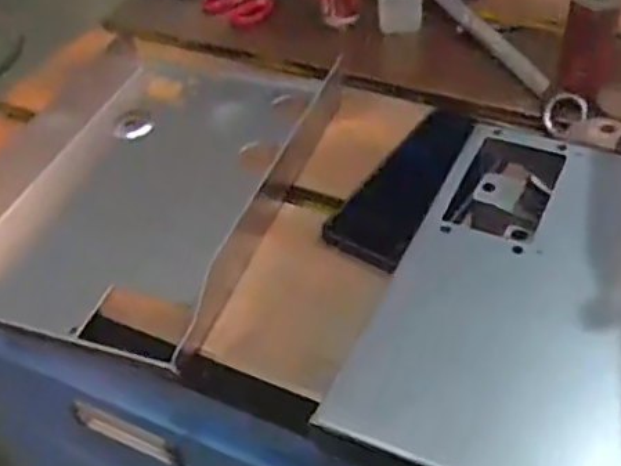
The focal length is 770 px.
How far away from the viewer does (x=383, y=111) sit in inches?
26.23

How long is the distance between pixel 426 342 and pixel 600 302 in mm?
80

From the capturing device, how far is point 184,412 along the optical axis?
57.7cm

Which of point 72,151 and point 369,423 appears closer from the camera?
point 369,423

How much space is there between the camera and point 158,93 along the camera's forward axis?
71.3 cm

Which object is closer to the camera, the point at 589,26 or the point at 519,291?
the point at 519,291

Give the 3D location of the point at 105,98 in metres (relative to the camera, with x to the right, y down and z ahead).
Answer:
(-0.184, -0.121, 0.698)

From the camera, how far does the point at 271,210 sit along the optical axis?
0.57 metres

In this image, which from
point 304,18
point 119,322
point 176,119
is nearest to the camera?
point 119,322

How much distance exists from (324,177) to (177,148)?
15.2 cm

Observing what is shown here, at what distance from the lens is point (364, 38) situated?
2.522 feet

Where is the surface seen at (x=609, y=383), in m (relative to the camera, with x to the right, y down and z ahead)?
(0.121, 0.061, 0.306)

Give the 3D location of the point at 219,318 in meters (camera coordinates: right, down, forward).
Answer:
(-0.060, 0.057, 0.516)

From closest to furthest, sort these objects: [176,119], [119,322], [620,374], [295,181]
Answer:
[620,374]
[119,322]
[295,181]
[176,119]

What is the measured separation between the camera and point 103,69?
71.4 centimetres

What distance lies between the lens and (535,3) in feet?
2.43

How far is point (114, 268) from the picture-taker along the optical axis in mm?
644

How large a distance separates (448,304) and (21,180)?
418 mm

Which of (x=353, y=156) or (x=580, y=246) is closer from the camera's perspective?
(x=580, y=246)

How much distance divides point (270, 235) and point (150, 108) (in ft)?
0.70

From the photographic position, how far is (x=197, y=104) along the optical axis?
708 mm

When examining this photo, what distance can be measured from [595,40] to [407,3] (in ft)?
0.69

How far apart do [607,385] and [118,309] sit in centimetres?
34.7
